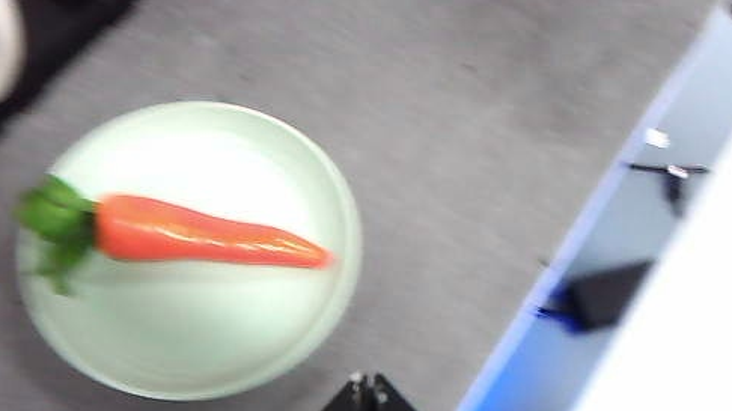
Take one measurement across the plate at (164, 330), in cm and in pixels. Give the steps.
Physical span ≈ 19.4 cm
Edge pixels: (189, 103), (189, 398)
Apparent span = 398 − 103 = 295 px
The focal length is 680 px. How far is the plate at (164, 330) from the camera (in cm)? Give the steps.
Distance = focal length × physical span ÷ apparent span = 680 × 19.4 ÷ 295 = 44.7 cm
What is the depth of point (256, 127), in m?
0.457
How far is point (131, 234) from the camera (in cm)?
40.1
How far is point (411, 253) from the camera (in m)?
0.449
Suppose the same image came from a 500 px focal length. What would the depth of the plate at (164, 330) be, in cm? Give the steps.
Distance = focal length × physical span ÷ apparent span = 500 × 19.4 ÷ 295 = 32.9 cm
